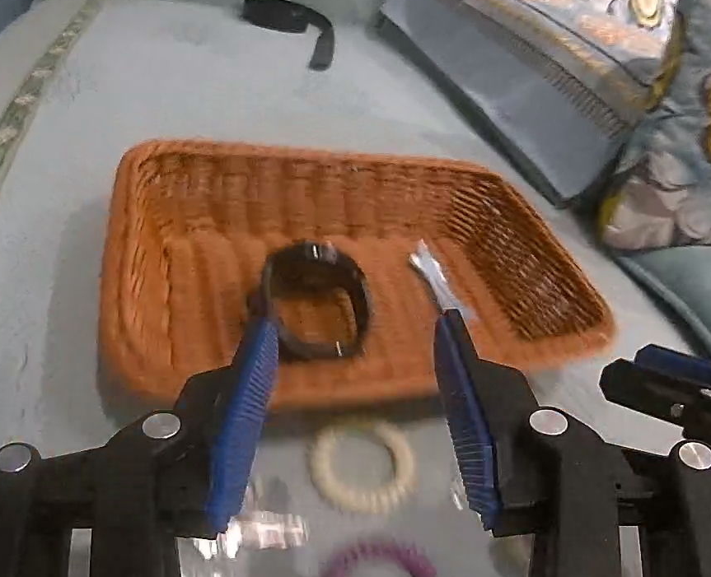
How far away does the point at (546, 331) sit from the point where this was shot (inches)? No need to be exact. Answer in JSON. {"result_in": 13}
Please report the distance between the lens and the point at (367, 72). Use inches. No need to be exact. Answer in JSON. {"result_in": 30}
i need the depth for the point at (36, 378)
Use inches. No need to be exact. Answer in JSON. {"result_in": 9}
